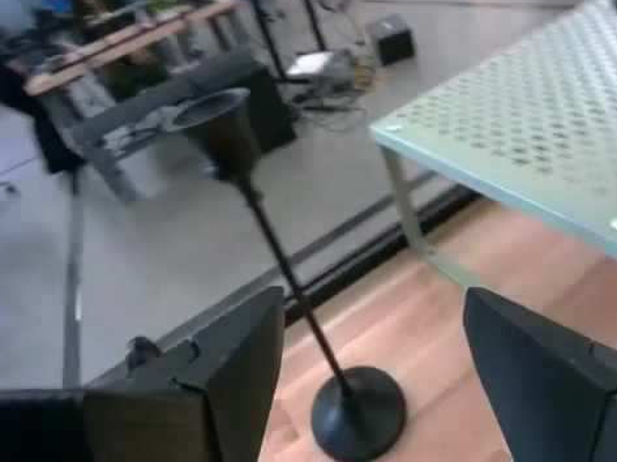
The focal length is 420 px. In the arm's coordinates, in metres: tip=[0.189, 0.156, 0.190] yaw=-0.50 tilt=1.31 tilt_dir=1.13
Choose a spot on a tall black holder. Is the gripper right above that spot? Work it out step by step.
Tall black holder: pixel (358, 411)
Going straight down, the gripper lands at: (410, 431)
Offset right in the image ≈ -0.041 m
Offset up in the image ≈ 0.086 m
Image right, in the arm's axes = (cos(yaw), sin(yaw)) = (cos(-0.50), sin(-0.50)) = (0.878, -0.479)
Image up, in the arm's axes = (-sin(yaw), cos(yaw)) = (0.479, 0.878)
Move = offset right × image right + offset up × image up = -0.041 × (0.878, -0.479) + 0.086 × (0.479, 0.878) = (0.005, 0.095) m
New position = tip + move = (0.189, 0.156) + (0.005, 0.095) = (0.194, 0.251) m
Distance to move = √(0.005² + 0.095²) = 0.095 m
Lined up (within 0.02 m)? 0.095 ≥ 0.02, so no
